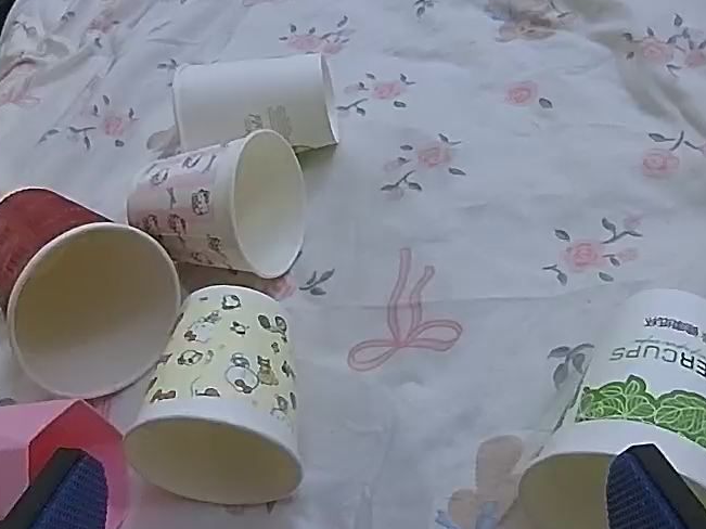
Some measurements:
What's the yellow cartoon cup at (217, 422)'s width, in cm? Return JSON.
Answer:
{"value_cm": 5.7}
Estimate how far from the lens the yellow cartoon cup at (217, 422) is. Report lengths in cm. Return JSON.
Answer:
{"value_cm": 22.0}
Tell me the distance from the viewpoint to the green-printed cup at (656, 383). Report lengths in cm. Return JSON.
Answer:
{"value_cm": 18.7}
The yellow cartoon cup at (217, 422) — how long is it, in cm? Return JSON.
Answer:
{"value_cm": 8.9}
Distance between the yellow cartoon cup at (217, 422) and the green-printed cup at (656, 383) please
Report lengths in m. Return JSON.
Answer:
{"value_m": 0.143}
